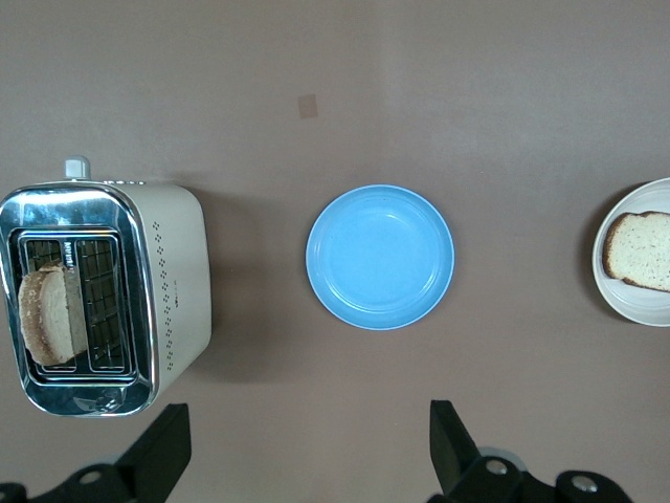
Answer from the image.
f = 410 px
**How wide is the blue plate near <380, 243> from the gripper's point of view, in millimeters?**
199 millimeters

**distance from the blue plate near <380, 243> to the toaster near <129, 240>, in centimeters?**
30.9 centimeters

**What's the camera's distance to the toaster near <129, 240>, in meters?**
0.397 meters

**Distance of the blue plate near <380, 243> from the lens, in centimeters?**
55.8 centimeters

